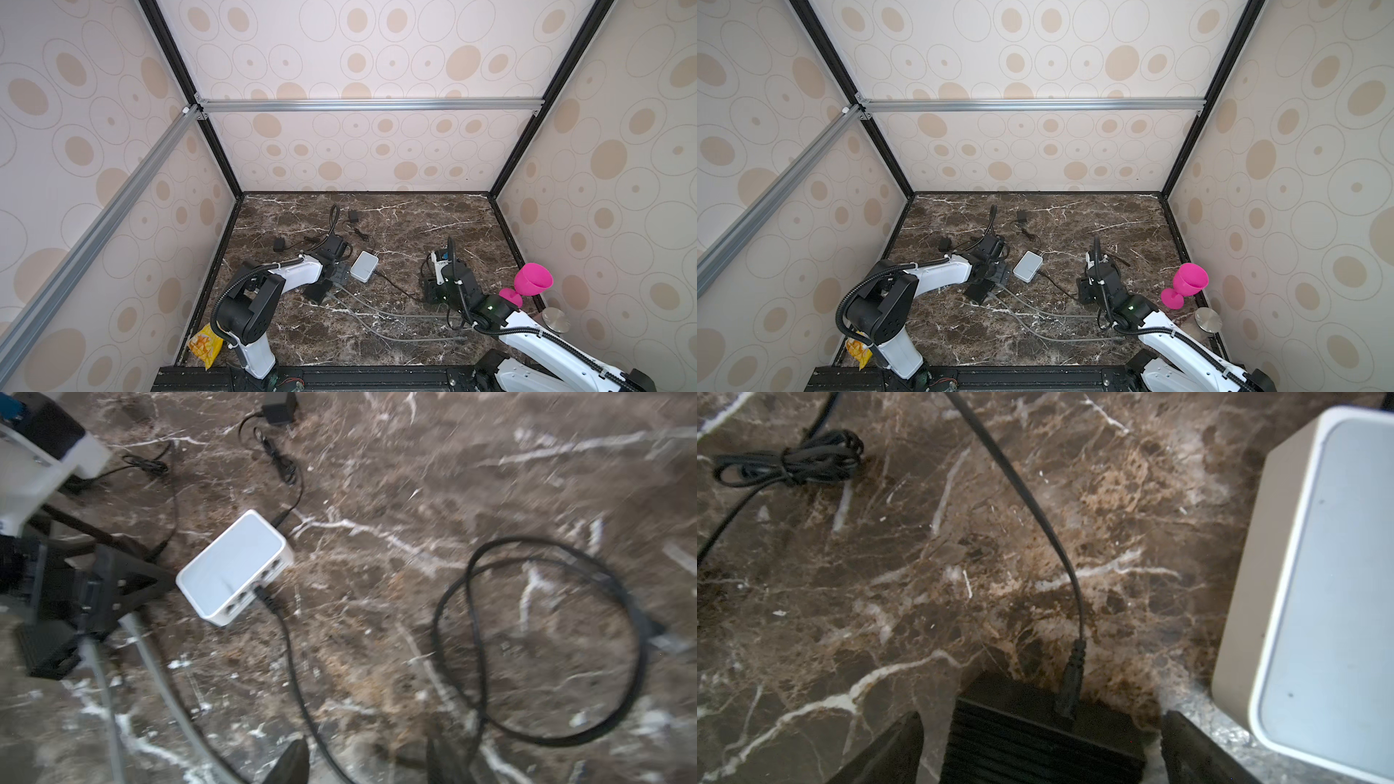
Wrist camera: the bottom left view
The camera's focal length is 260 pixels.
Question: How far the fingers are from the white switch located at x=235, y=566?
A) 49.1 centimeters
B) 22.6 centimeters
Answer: B)

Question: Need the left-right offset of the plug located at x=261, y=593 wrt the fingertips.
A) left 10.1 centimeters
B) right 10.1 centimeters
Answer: A)

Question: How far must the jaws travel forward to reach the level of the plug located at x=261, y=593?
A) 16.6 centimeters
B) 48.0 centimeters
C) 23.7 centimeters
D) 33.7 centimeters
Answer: A)

